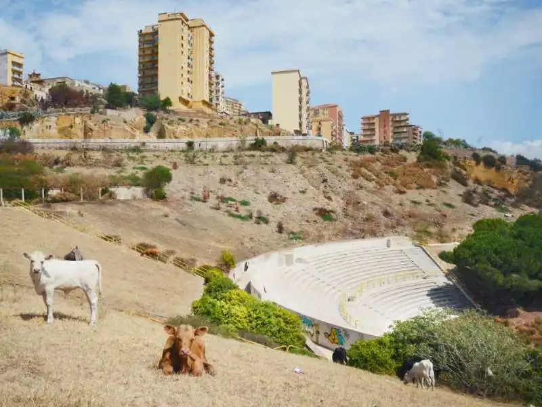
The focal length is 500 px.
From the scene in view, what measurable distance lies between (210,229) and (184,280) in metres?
13.4

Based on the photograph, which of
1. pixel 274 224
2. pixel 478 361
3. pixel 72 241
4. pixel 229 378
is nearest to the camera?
pixel 229 378

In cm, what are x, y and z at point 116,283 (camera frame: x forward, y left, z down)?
(2064, 641, 332)

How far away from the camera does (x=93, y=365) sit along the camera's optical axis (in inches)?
324

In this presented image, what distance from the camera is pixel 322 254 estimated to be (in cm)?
3766

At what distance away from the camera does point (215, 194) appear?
48.7 metres

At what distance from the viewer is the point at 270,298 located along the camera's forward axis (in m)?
24.9

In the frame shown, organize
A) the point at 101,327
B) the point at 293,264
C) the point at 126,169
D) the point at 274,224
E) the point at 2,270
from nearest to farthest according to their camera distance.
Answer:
1. the point at 101,327
2. the point at 2,270
3. the point at 293,264
4. the point at 274,224
5. the point at 126,169

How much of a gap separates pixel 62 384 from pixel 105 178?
131 ft

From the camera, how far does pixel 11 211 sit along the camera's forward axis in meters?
27.4

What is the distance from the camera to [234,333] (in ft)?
50.6

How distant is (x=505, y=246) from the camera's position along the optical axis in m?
35.9

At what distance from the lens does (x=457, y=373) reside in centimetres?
1385

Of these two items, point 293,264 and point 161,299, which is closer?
point 161,299

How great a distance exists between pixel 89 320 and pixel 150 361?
3.53 metres

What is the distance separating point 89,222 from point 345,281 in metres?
17.3

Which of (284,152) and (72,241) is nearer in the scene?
(72,241)

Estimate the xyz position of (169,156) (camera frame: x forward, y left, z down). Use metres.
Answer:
(61.06, 12.48, -5.77)

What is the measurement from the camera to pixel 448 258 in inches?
1551

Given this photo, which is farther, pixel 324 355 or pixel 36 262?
pixel 324 355

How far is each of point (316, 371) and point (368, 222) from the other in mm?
41476

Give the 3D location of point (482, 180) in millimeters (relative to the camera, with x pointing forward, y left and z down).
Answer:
(79312, -33669, -3609)

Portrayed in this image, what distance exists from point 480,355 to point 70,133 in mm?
68461
